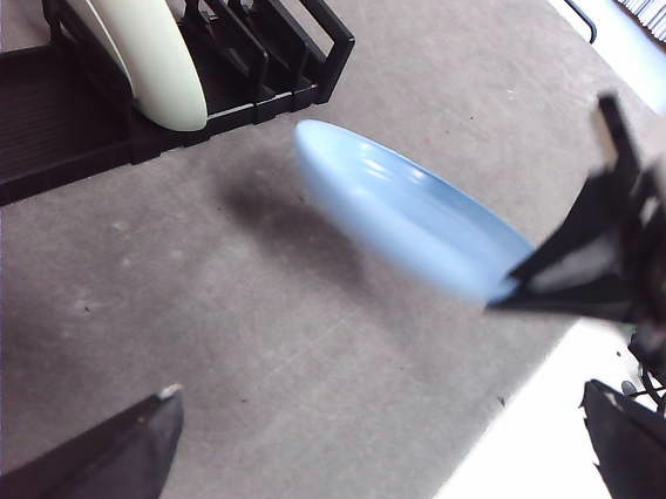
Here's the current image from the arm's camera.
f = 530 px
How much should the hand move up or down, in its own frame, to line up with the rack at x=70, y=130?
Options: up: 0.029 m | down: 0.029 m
up: 0.029 m
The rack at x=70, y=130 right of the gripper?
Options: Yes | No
No
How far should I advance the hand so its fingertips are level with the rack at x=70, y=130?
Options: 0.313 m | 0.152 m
0.313 m
